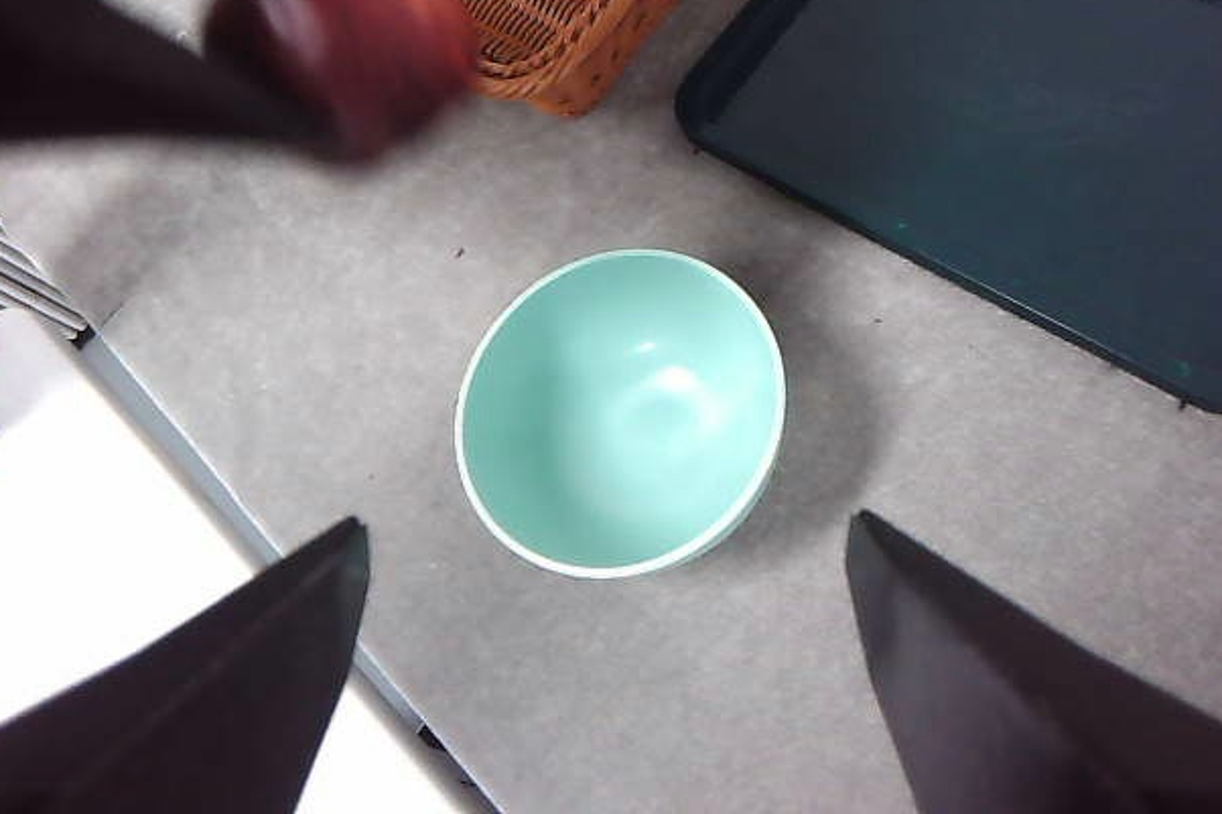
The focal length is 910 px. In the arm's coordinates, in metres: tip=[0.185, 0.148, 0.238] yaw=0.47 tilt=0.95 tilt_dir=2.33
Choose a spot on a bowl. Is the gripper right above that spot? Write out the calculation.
Bowl: at (622, 411)
Going straight down, the gripper lands at: (847, 732)
Offset right in the picture ≈ -0.073 m
Offset up in the picture ≈ 0.120 m
Picture right, in the arm's axes = (cos(yaw), sin(yaw)) = (cos(0.47), sin(0.47)) = (0.892, 0.453)
Picture up, in the arm's axes = (-sin(yaw), cos(yaw)) = (-0.453, 0.892)
Move = offset right · picture right + offset up · picture up = -0.073 · (0.892, 0.453) + 0.120 · (-0.453, 0.892) = (-0.119, 0.074) m
Target = tip + move = (0.185, 0.148) + (-0.119, 0.074) = (0.066, 0.222) m
Length of the move = √((-0.119)² + 0.074²) = 0.140 m
Lined up (within 0.02 m)? 0.140 ≥ 0.02, so no
